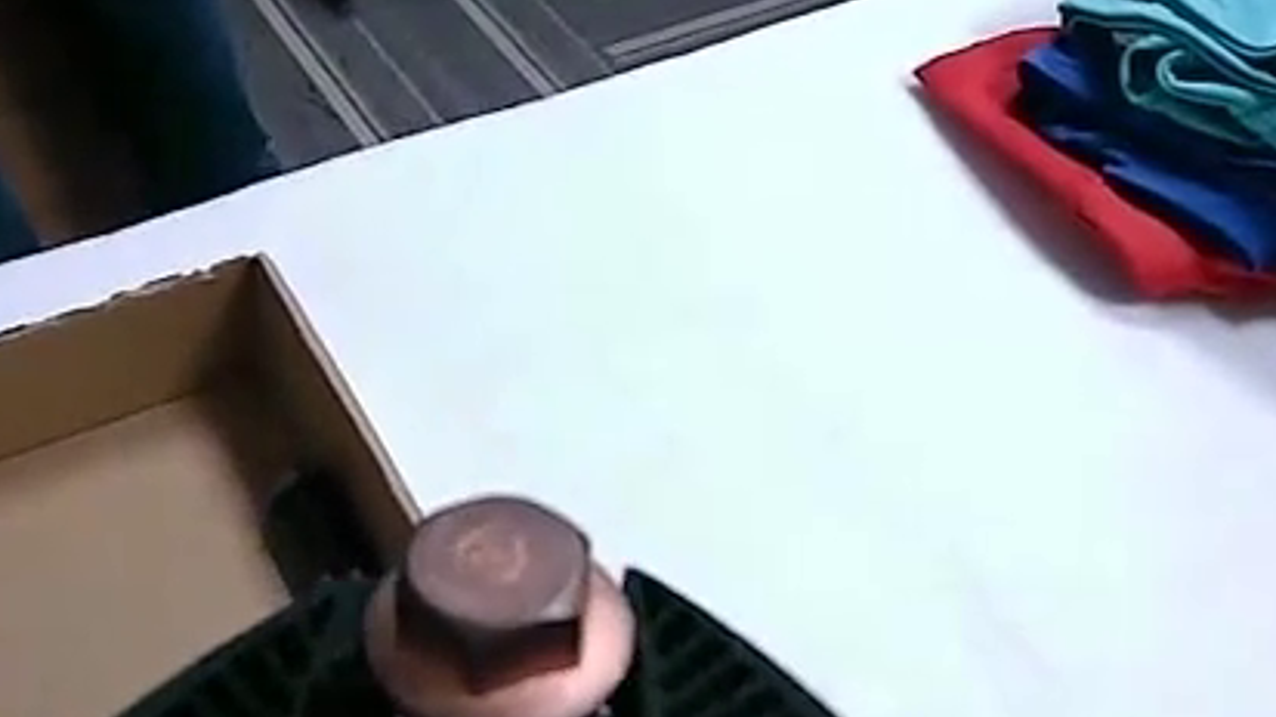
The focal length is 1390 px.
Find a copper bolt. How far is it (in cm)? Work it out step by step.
Position in the image: (498, 638)
Endpoints: (389, 697), (592, 561)
Apparent size = sqrt((592 - 389)^2 + (697 - 561)^2) = 244 px
True size: about 2.0 cm
Distance from the camera = focal length * true size / apparent size = 1390 * 2.0 / 244 = 11.4 cm
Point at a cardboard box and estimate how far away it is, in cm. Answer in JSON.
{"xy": [16, 520], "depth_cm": 42.7}
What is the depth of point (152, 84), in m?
1.31
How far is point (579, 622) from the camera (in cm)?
11.3
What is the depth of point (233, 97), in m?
1.39
